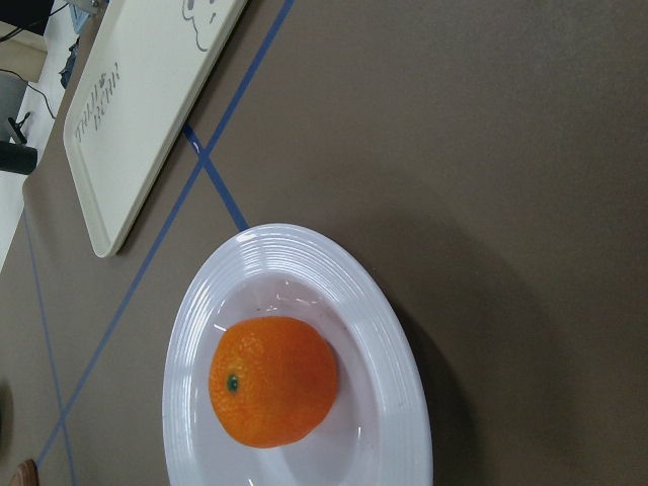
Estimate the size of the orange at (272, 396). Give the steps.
Actual span ~ 6.5 cm
Opposite edges: (272, 317), (272, 446)
Apparent span = 446 - 317 = 129 px
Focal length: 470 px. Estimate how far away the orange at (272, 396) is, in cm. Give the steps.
Distance from the camera = focal length * actual span / apparent span = 470 * 6.5 / 129 = 23.7 cm
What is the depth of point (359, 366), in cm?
24.8
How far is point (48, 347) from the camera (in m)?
0.635
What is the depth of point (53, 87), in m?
1.125
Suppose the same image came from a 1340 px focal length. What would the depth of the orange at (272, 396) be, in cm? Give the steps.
Distance from the camera = focal length * actual span / apparent span = 1340 * 6.5 / 129 = 67.5 cm
